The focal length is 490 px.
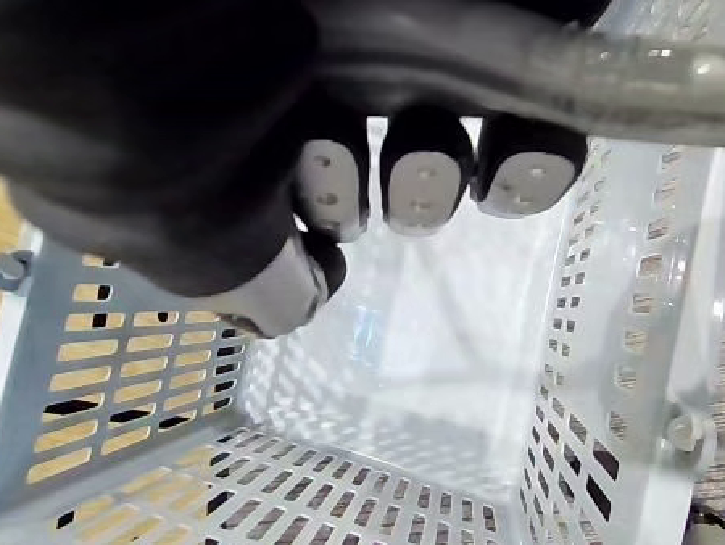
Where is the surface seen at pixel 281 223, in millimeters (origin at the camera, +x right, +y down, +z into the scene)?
(-14, -8, 80)

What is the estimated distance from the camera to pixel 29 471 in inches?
8.63

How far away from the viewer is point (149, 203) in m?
0.060

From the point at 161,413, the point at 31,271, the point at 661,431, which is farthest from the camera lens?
the point at 161,413

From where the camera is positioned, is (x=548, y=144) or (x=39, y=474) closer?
(x=548, y=144)

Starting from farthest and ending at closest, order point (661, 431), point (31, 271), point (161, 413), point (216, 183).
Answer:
point (161, 413) → point (31, 271) → point (661, 431) → point (216, 183)

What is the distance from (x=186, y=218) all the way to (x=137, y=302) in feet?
0.711

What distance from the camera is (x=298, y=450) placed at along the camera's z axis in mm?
340

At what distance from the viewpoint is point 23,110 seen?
47 millimetres

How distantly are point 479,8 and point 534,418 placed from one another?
1.007 ft

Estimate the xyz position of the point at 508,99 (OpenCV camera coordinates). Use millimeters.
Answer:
(20, -24, 68)

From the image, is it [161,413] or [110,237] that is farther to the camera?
[161,413]

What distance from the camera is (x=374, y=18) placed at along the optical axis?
60 mm

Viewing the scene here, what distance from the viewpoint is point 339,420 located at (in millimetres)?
354

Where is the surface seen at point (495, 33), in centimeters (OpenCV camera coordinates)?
(1.7, -3.0, 6.1)

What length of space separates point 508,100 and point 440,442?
307mm

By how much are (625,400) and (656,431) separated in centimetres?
2.3

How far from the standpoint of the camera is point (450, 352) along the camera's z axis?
34.3cm

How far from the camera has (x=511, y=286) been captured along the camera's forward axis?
0.336 meters

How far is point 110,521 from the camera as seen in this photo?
229 millimetres

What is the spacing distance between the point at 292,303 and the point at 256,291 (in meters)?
0.013

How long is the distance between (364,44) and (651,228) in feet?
0.507

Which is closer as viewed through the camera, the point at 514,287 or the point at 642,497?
the point at 642,497
